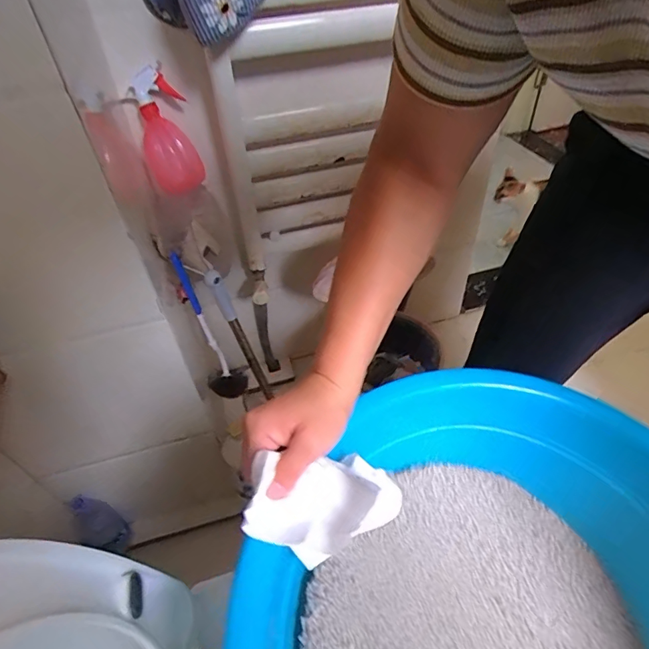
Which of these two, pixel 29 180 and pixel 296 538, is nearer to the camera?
pixel 296 538

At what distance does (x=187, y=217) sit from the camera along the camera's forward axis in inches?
33.84

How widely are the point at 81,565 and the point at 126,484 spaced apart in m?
0.556

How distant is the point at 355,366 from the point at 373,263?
0.292 ft

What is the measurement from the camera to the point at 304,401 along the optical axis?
35.0 centimetres

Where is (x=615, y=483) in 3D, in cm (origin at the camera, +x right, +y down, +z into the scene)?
(30.9, 16.9, 47.3)

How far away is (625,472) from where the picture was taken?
0.469 meters

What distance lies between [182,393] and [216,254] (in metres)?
0.313

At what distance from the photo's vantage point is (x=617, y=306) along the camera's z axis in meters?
0.534

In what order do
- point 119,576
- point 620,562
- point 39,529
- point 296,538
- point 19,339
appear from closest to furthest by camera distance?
point 296,538
point 119,576
point 620,562
point 19,339
point 39,529

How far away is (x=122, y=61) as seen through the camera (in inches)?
28.49

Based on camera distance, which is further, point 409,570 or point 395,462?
point 395,462

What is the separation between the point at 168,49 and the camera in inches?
29.19

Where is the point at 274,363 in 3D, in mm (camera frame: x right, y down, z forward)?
(-143, 112, 1275)

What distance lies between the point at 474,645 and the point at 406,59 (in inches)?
18.88

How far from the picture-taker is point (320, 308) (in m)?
1.214

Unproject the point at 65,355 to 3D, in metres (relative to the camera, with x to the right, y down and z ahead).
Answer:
(-0.370, 0.044, 0.636)

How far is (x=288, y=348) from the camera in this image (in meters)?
1.254

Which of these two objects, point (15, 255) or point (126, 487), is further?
point (126, 487)

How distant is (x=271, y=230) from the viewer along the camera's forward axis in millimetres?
943

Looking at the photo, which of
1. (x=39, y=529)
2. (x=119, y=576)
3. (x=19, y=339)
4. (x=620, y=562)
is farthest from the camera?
(x=39, y=529)

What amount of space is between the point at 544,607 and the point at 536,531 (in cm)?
7.7

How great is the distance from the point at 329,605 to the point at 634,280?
0.477 m
